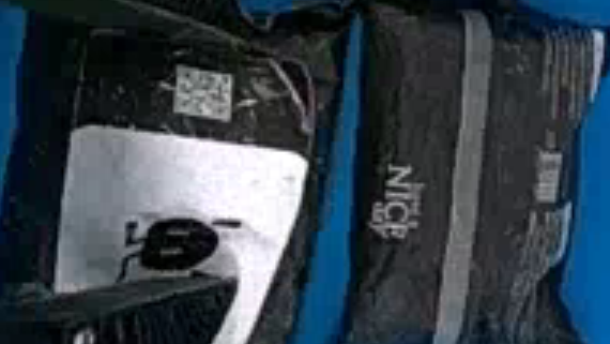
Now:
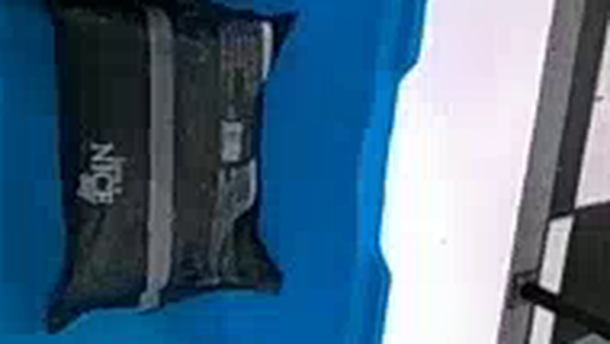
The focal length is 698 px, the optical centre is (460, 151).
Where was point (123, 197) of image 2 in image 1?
[418, 233]
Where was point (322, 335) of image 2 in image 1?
out of view
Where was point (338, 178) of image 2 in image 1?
out of view
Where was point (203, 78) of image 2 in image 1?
[522, 94]
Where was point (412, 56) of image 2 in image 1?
out of view
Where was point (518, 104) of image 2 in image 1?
out of view
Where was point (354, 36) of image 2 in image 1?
out of view
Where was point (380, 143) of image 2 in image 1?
out of view
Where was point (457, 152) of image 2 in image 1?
out of view
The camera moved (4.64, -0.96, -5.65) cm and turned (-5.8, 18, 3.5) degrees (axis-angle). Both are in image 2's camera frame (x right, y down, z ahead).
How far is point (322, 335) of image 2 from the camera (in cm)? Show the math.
Same point in image 1: out of view, so can't triangulate
Depth ≈ 30.0 cm
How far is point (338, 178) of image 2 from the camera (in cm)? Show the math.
Same point in image 1: out of view, so can't triangulate
Depth ≈ 28.4 cm
